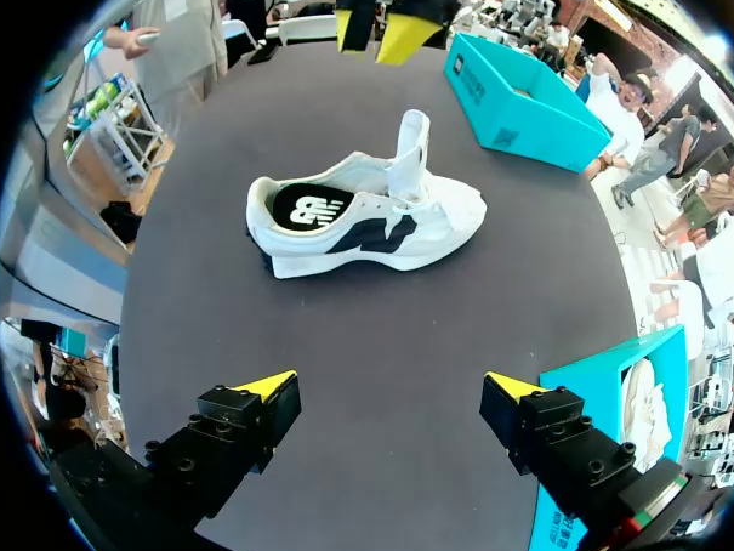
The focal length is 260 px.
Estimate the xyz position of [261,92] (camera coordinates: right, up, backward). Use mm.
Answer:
(-262, 432, -455)

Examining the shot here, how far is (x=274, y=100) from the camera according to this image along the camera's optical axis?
441 mm

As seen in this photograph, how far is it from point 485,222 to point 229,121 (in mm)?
541

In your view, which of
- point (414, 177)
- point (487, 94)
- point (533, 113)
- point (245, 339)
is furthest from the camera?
point (487, 94)

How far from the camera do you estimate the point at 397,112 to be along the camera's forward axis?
1.415ft

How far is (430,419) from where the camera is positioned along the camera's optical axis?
10.08 inches

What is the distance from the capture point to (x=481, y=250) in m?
0.333

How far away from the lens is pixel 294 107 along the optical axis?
429 mm

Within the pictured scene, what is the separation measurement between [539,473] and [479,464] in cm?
26.8

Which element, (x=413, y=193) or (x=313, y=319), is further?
(x=313, y=319)

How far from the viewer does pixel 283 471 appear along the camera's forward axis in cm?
22.6

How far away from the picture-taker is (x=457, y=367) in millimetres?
278

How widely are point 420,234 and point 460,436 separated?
246 millimetres

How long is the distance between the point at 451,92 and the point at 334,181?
470 millimetres

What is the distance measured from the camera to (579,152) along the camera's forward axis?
0.361m

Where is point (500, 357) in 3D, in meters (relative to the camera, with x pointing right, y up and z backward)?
(0.169, -0.105, -0.283)

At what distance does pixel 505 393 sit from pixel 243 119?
1.949ft

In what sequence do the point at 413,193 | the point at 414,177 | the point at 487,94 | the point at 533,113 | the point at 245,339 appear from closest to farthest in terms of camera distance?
the point at 414,177 → the point at 413,193 → the point at 245,339 → the point at 533,113 → the point at 487,94

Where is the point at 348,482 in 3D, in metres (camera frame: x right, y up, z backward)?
(-0.028, -0.240, -0.226)

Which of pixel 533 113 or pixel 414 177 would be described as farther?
pixel 533 113

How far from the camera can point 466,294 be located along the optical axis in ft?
1.017

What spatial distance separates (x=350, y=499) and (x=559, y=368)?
0.338 metres

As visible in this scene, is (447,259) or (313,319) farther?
(447,259)
